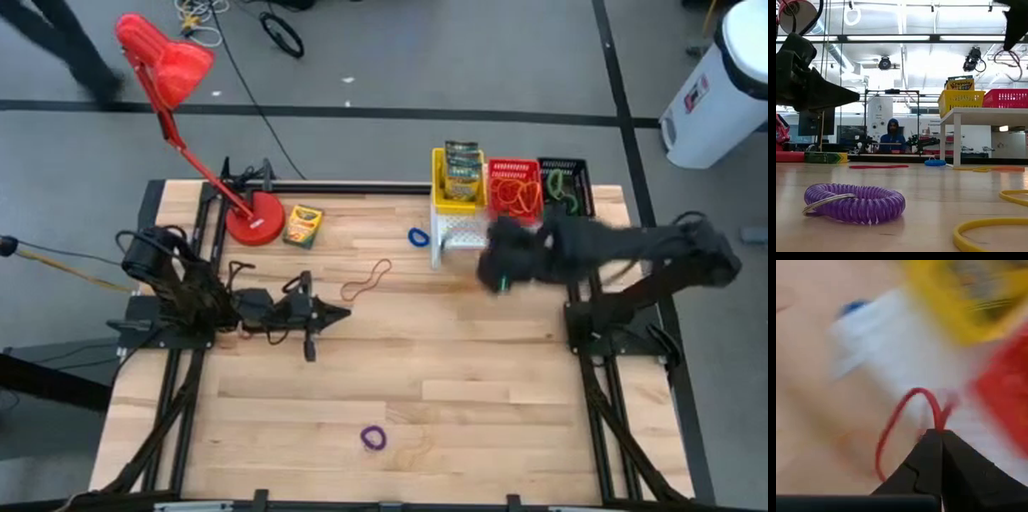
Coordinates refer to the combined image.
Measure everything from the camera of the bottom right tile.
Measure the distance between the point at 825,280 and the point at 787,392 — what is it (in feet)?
0.558

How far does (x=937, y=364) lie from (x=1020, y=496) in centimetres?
20.2

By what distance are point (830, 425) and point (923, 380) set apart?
6.08 inches

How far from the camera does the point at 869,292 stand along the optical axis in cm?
41.3

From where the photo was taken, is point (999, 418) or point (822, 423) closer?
point (999, 418)

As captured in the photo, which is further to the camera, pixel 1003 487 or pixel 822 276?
pixel 822 276

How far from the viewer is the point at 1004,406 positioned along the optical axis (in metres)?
0.233

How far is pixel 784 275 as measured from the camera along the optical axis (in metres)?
0.379

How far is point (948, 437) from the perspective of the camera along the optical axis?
9.5 centimetres

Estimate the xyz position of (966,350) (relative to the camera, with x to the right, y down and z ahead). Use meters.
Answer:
(0.064, -0.035, 0.267)

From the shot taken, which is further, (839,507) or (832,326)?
(832,326)

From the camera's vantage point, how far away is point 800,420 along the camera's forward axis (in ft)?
1.091

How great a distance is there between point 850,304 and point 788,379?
13.7cm

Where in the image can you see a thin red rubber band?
[892, 421]

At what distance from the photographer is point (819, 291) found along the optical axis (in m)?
0.388

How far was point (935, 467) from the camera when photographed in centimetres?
7.2

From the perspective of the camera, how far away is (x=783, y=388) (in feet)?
1.106

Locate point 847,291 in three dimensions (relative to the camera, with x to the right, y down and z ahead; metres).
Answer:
(-0.077, -0.137, 0.403)
